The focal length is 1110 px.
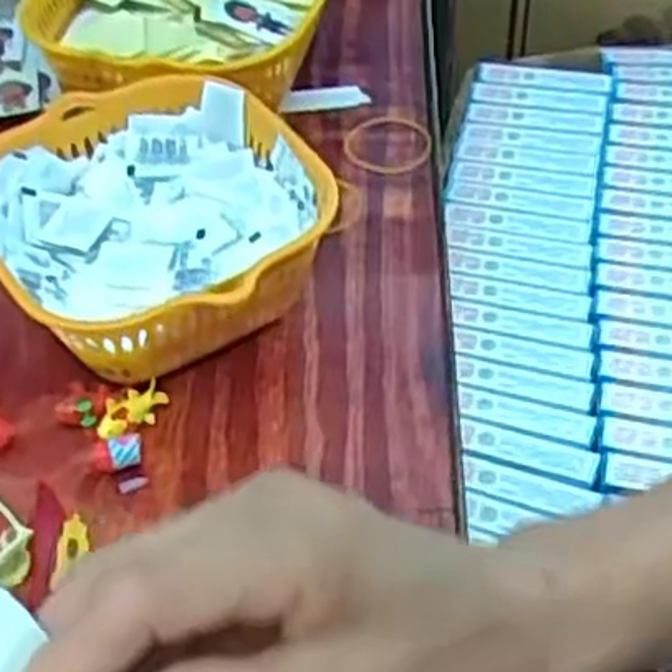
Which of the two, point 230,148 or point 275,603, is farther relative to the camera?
point 230,148

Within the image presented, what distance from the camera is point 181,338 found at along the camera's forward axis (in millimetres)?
438

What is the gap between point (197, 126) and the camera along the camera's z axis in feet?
1.673

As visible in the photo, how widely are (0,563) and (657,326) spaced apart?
383 mm

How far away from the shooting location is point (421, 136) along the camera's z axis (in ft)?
1.889

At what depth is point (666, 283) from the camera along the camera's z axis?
2.103ft

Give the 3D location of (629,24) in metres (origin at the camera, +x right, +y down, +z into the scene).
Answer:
(0.210, -0.222, 0.815)

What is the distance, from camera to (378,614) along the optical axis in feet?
0.793

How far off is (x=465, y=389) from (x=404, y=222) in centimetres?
10.6

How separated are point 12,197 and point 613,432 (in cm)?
31.1

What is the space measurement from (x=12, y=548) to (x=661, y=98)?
0.544m

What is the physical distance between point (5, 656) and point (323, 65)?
0.445 meters

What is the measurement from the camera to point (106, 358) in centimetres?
43.3

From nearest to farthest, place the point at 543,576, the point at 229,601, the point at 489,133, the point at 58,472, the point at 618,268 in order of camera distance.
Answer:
the point at 229,601 < the point at 543,576 < the point at 58,472 < the point at 618,268 < the point at 489,133

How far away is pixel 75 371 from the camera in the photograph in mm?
459

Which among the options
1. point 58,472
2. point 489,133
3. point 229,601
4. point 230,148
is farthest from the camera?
point 489,133

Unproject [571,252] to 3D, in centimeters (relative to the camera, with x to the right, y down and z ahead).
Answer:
(13.9, -4.9, 66.0)

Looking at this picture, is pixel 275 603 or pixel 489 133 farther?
pixel 489 133

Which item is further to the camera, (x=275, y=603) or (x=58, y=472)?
(x=58, y=472)

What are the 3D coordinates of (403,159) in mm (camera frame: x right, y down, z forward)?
(33, -87, 562)

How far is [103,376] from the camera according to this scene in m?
0.452

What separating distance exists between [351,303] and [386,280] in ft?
0.069

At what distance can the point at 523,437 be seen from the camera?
56.5 cm
